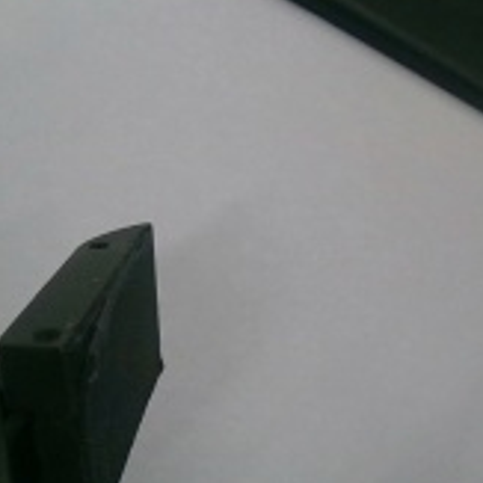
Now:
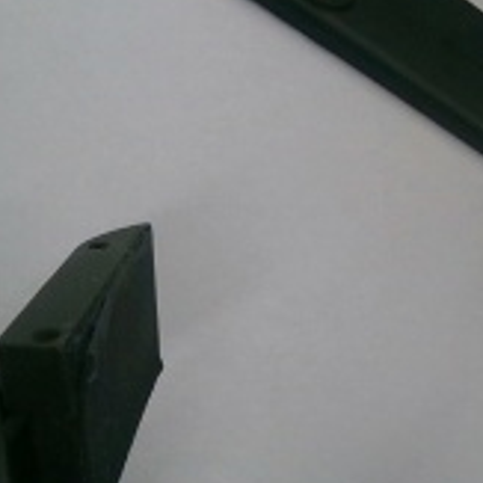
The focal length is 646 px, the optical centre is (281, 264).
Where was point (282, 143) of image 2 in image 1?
[261, 99]
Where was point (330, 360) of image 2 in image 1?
[312, 303]
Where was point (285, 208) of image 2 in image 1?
[265, 160]
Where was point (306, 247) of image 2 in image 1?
[286, 196]
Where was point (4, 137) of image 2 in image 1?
out of view
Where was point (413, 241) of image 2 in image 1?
[399, 190]
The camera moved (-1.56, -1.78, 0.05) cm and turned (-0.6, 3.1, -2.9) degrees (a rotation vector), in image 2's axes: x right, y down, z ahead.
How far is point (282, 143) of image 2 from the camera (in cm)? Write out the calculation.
Same point in image 1: (261, 99)
Lens distortion: small
Corrected for the turn = (261, 99) rotated by (0.6, -3.1, 2.9) degrees = (234, 90)
Disparity in y = 90 − 143 = -53 px
Pixels from centre = 90 − 264 = -174 px
Depth = (focal length × move down − pixels from centre × move ahead) ÷ disparity = (646 × (-1.78) − (-174) × 0.05) ÷ (-53) = (-1149.88 − (-8.7)) ÷ (-53) = -1141.18 ÷ (-53) = 21.5 cm
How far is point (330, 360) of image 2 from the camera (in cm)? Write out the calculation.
Same point in image 1: (312, 303)
Lens distortion: small
Corrected for the turn = (312, 303) rotated by (0.6, -3.1, 2.9) degrees = (275, 297)
Disparity in y = 297 − 360 = -63 px
Pixels from centre = 297 − 264 = 33 px
Depth = (focal length × move down − pixels from centre × move ahead) ÷ disparity = (646 × (-1.78) − 33 × 0.05) ÷ (-63) = (-1149.88 − 1.65) ÷ (-63) = -1151.53 ÷ (-63) = 18.3 cm
